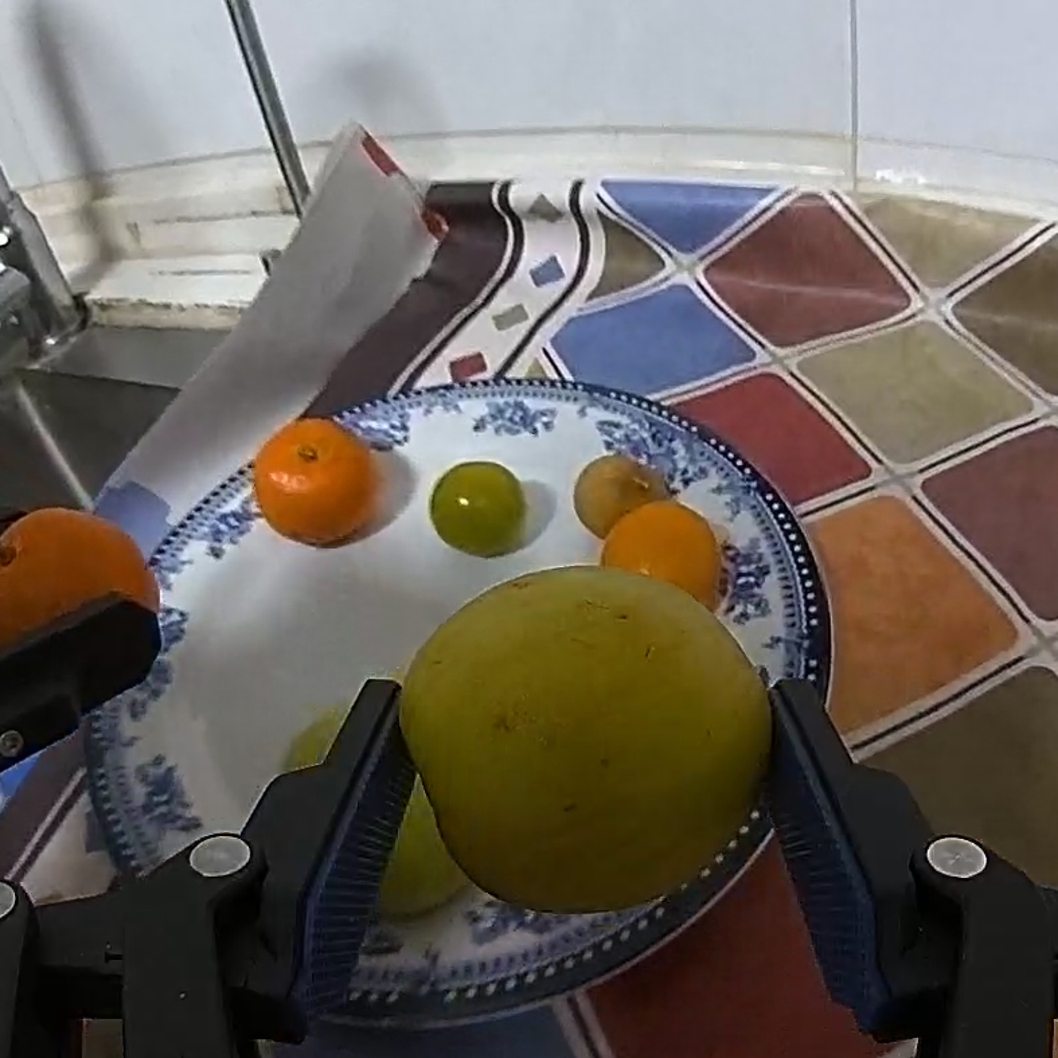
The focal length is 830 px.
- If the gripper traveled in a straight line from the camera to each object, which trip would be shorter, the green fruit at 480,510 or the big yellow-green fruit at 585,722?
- the big yellow-green fruit
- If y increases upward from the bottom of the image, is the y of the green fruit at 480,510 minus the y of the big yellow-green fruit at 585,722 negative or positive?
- positive
